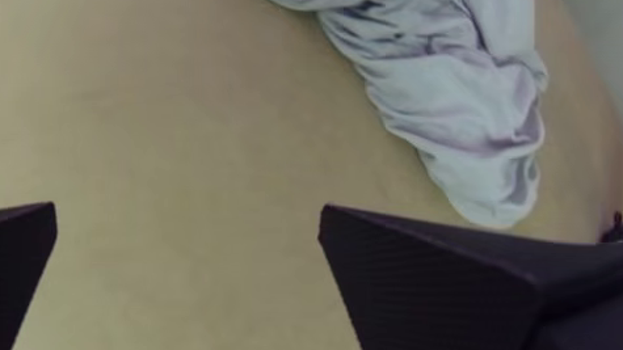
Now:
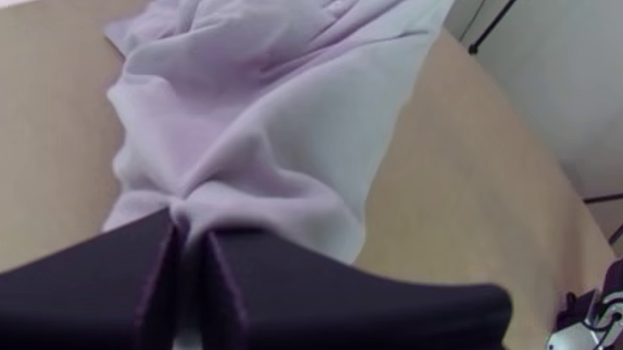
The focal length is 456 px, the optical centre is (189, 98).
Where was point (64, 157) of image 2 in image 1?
out of view
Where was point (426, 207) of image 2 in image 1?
hidden
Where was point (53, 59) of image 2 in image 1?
out of view
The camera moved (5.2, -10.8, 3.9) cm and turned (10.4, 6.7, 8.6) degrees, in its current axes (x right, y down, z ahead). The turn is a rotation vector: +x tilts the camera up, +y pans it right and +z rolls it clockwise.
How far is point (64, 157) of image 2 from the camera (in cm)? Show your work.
Match in image 1: out of view, so can't triangulate
Estimated depth ≈ 36.4 cm
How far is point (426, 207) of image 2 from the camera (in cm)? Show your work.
Match in image 1: hidden, so can't triangulate
Estimated depth ≈ 43.4 cm
